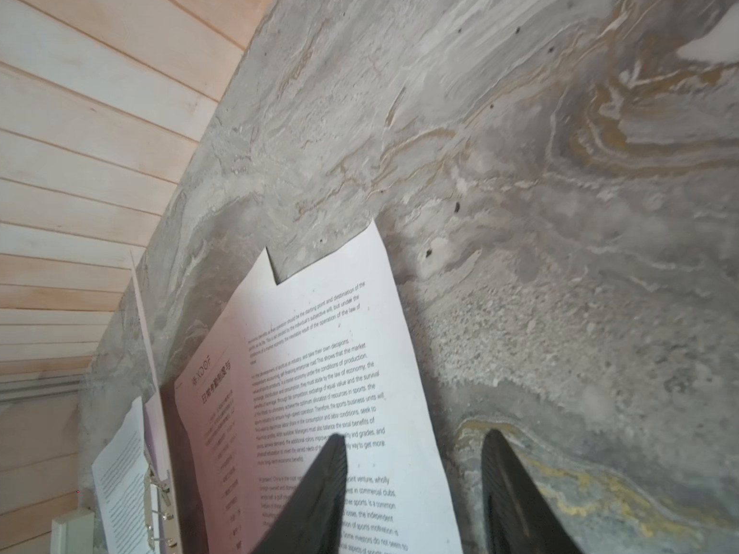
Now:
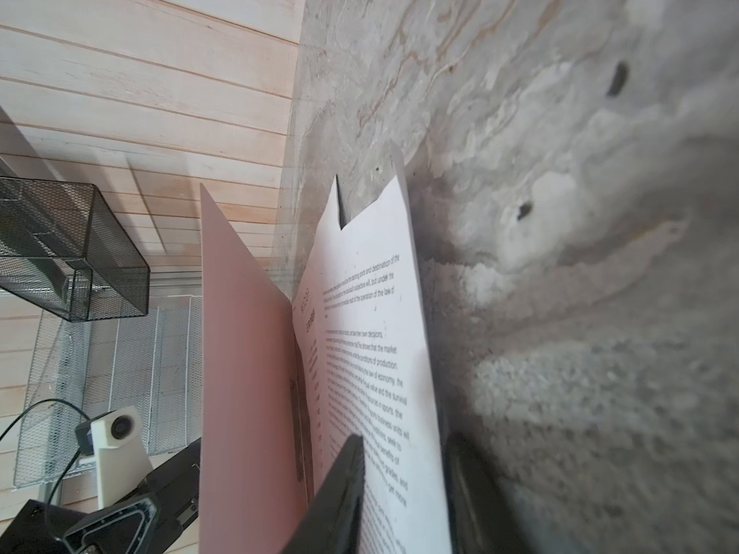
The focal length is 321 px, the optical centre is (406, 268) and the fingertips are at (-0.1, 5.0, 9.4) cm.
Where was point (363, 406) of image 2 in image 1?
[322, 410]
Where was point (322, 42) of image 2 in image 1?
[243, 150]
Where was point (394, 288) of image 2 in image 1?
[360, 305]
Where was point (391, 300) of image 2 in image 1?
[358, 313]
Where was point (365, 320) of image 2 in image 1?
[325, 339]
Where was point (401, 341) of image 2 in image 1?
[370, 337]
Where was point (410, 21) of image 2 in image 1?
[349, 162]
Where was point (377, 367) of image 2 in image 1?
[345, 365]
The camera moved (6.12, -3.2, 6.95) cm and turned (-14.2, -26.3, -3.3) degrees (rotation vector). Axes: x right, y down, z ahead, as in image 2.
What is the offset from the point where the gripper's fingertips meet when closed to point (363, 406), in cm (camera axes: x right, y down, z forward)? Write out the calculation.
Same point in image 1: (322, 410)
Lens distortion: small
With the camera's turn undone = (322, 410) rotated by (14.2, 26.3, 3.3) degrees = (468, 320)
Shift in x = 468 - 363 = 105 px
Pixels from centre = 468 - 406 = 62 px
Depth = (focal length × move right - pixels from centre × move ahead) / shift = (321 × 6.12 - 62 × 6.95) / 105 = (1964.52 - 430.9) / 105 = 1533.62 / 105 = 14.6 cm
Right of the camera ≈ -1.9 cm
Down from the camera ≈ 5.9 cm
Offset = (right, down, depth) - fingertips = (-1.9, 5.9, 14.6) - (-0.1, 5.0, 9.4) = (-1.8, 0.9, 5.2) cm
Would closing now pinch that exact spot? no
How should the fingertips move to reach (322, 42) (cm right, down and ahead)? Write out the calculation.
Same point in image 1: (243, 150)
Lens distortion: small
With the camera's turn undone = (243, 150) rotated by (14.2, 26.3, 3.3) degrees = (403, 63)
Shift in x = 403 - 322 = 81 px
Pixels from centre = 403 - 406 = -3 px
Depth = (focal length × move right - pixels from centre × move ahead) / shift = (321 × 6.12 - (-3) × 6.95) / 81 = (1964.52 - (-20.85)) / 81 = 1985.37 / 81 = 24.5 cm
Right of the camera ≈ -6.4 cm
Down from the camera ≈ -16.3 cm
Offset = (right, down, depth) - fingertips = (-6.4, -16.3, 24.5) - (-0.1, 5.0, 9.4) = (-6.3, -21.3, 15.1) cm
Would closing now pinch that exact spot? no
